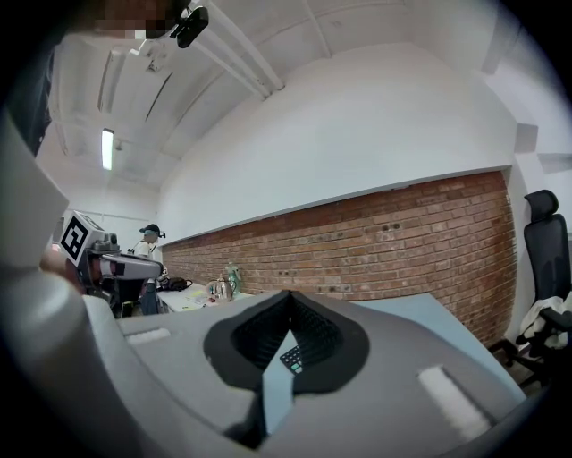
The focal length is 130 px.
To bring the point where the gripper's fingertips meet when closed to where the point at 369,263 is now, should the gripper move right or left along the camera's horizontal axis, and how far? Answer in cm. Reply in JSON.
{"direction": "right", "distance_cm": 50.2}

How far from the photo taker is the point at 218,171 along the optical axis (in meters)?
1.37

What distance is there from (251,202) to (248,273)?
642 mm

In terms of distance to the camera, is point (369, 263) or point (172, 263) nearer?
point (369, 263)

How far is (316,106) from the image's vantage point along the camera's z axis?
869mm

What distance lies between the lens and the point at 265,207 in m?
0.99

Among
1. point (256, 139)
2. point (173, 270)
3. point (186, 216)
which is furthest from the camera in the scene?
point (173, 270)

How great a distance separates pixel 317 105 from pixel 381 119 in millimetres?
512

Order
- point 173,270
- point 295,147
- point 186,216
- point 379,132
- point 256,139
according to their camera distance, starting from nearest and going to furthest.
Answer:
point 379,132 < point 295,147 < point 256,139 < point 186,216 < point 173,270

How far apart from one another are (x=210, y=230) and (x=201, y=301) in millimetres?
725

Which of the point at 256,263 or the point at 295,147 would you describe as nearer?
the point at 295,147

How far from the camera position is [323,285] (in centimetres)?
87.5

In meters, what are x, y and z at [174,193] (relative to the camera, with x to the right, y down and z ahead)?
(-2.164, -0.619, 2.080)

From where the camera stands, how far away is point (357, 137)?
718 mm

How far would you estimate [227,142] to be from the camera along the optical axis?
1.37m

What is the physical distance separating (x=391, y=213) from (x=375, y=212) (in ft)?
0.31

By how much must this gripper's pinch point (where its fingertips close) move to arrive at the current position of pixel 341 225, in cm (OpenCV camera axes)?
(35.1, -5.7, 75.5)

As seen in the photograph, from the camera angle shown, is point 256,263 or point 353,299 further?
point 256,263

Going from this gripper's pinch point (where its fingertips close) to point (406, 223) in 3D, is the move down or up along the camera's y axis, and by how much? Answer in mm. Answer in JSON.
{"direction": "up", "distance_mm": 73}

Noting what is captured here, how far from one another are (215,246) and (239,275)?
553 millimetres

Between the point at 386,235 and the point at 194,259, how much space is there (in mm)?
2257

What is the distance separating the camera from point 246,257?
1221 millimetres

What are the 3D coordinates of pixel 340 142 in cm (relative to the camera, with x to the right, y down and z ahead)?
(33.0, -54.0, 76.5)

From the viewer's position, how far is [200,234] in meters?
1.57

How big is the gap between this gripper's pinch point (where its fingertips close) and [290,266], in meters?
0.93

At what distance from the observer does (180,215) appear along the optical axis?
1.80 m

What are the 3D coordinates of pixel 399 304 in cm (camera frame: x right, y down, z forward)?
(60.8, 43.1, 56.6)
